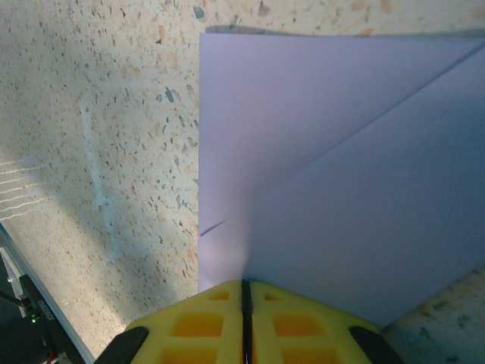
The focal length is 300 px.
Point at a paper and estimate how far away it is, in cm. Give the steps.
Position in the image: (342, 177)
Opposite edges: (341, 308), (343, 38)
Apparent span = sqrt((343 - 341)^2 + (308 - 38)^2) = 270 px
Real span ≈ 6.0 cm
Depth = focal length * real span / apparent span = 300 * 6.0 / 270 = 6.7 cm
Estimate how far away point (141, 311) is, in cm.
16.3
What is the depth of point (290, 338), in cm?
5.9
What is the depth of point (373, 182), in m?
0.059
